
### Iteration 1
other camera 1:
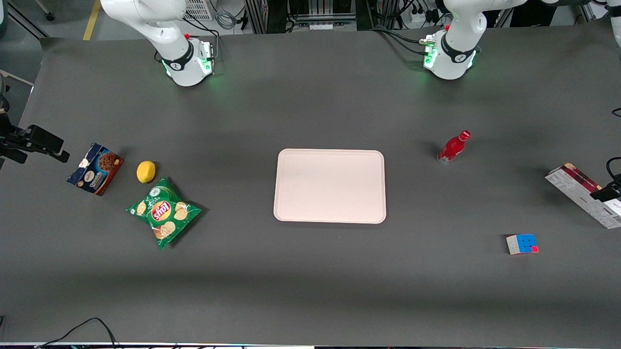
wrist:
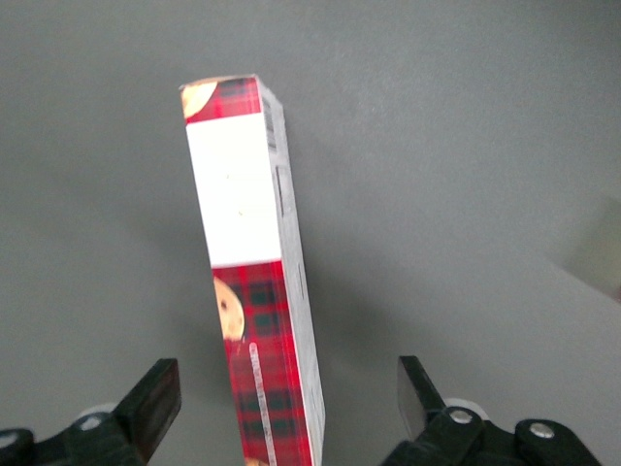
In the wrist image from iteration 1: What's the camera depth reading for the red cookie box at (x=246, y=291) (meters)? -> About 0.199 m.
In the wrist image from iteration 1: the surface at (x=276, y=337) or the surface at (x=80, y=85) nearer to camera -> The surface at (x=276, y=337).

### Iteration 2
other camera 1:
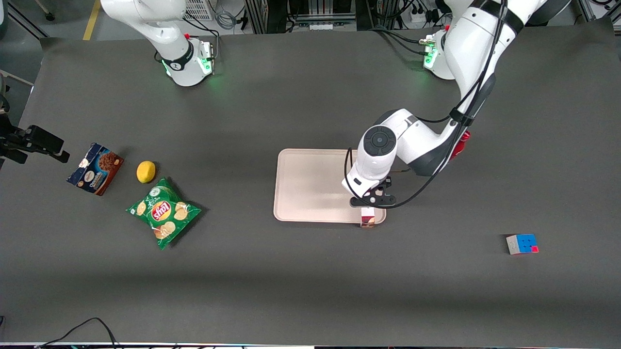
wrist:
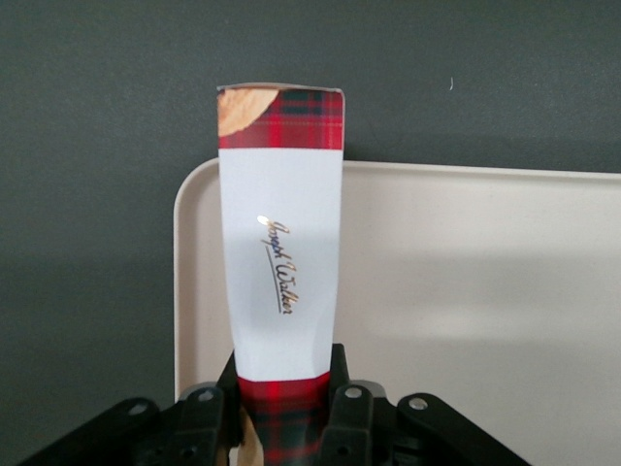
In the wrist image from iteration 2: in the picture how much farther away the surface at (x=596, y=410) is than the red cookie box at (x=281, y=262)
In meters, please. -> About 0.125 m.
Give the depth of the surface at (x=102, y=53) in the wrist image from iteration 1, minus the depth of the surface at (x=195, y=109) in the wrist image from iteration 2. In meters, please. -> 0.048 m.
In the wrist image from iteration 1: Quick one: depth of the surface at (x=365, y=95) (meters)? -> About 0.260 m.
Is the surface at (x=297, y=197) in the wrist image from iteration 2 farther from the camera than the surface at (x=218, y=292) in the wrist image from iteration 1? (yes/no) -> No.
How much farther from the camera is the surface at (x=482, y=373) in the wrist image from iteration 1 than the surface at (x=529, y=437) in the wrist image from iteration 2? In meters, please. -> 0.044 m.
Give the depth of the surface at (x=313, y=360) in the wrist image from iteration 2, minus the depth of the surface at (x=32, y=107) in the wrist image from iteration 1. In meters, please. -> -0.158 m.
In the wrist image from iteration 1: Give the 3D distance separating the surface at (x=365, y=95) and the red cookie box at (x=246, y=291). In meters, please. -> About 0.157 m.
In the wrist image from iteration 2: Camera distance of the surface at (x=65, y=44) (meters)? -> About 0.217 m.
